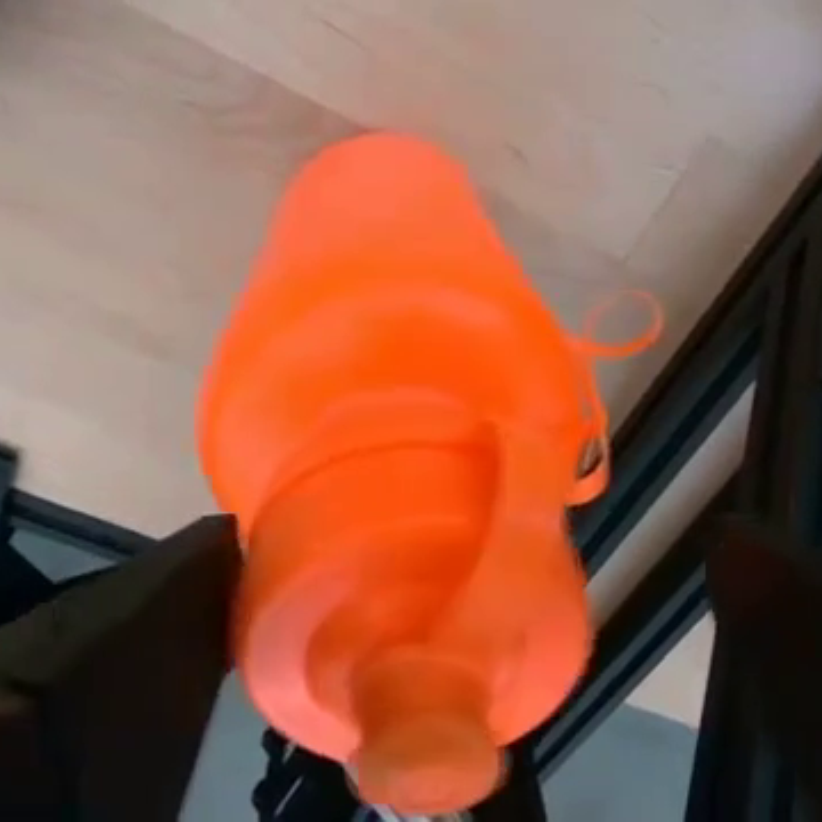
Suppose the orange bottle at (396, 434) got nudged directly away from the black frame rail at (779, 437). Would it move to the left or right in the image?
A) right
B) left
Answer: B) left
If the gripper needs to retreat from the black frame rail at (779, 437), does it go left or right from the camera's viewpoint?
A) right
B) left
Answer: B) left
